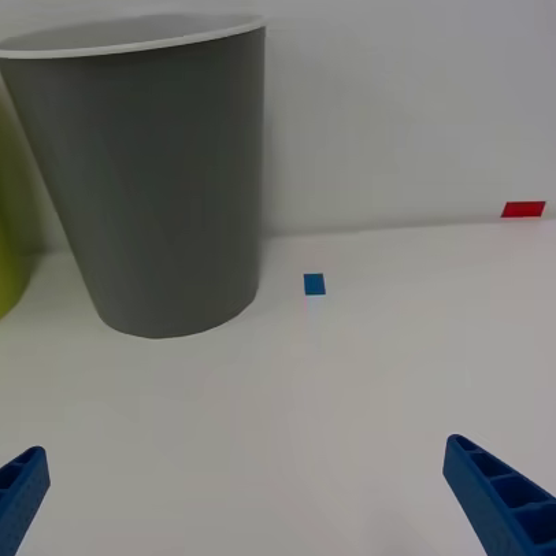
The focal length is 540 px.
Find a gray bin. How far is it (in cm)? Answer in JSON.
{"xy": [152, 160], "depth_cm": 35.8}
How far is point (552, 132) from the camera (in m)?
0.54
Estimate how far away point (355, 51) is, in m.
0.49
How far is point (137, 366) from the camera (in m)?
0.43
